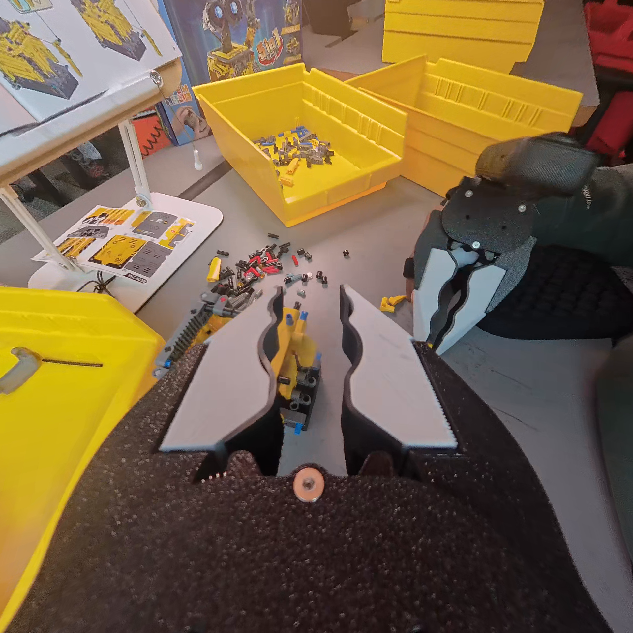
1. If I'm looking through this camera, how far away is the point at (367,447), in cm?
7
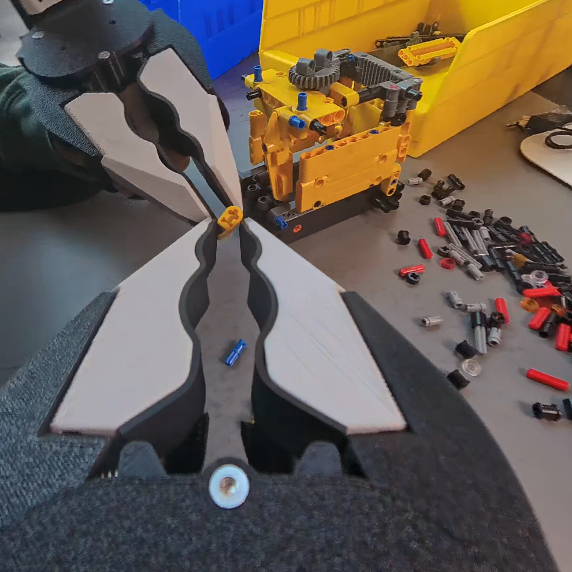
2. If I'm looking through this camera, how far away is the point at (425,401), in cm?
7
